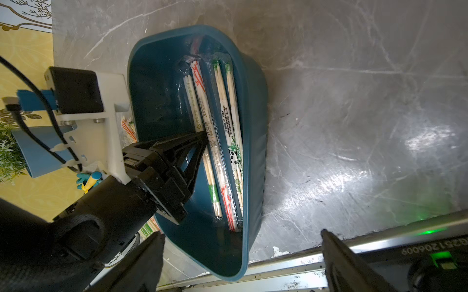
Is the dark teal plastic tray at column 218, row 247 left or right of the gripper, and by how much?
26 mm left
Determine, in the wrist camera frame, whether the TCP must shift up or down to point straight at the dark teal plastic tray.
Down
Advance the TCP 100 mm along its approach direction: would it remain short of the dark teal plastic tray?
No
